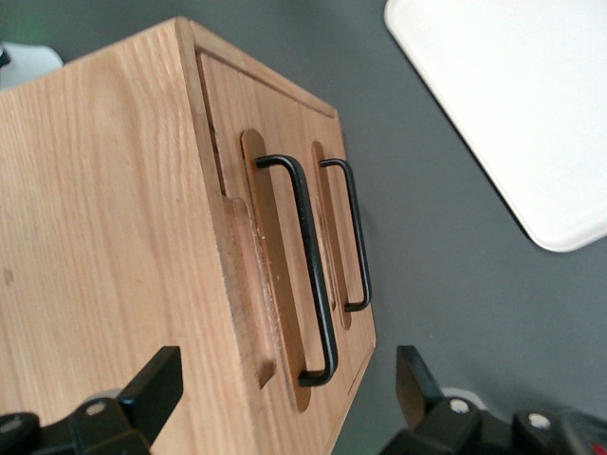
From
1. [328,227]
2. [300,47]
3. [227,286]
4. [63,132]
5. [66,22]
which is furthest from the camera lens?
[66,22]

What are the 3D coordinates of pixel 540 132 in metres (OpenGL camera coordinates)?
(0.276, 0.114, -0.430)

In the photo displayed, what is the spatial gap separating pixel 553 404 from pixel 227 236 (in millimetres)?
498

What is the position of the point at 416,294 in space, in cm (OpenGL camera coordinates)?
(15.3, -9.3, -51.2)

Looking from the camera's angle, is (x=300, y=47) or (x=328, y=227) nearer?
(x=328, y=227)

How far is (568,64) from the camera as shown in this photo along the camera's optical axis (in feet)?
1.35

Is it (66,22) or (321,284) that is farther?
(66,22)

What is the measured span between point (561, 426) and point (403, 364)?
1.87 inches

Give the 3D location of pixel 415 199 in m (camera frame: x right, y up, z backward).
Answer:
(0.146, 0.039, -0.493)

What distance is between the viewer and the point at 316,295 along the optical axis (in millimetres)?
253

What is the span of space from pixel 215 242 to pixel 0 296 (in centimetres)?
20.8

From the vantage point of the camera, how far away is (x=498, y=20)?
429 millimetres

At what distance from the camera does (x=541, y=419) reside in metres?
0.09

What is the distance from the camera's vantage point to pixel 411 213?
49.8 centimetres

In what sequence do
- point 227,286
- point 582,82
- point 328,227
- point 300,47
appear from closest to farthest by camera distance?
point 227,286
point 328,227
point 582,82
point 300,47

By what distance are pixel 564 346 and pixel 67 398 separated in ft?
1.75

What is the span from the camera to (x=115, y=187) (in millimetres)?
226

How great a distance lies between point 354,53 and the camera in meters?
0.49

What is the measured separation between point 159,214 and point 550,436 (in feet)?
0.66

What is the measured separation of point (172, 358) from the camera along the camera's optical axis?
132mm

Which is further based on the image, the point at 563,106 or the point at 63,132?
the point at 563,106

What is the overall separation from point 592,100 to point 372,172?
0.26m

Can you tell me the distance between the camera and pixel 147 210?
218 millimetres
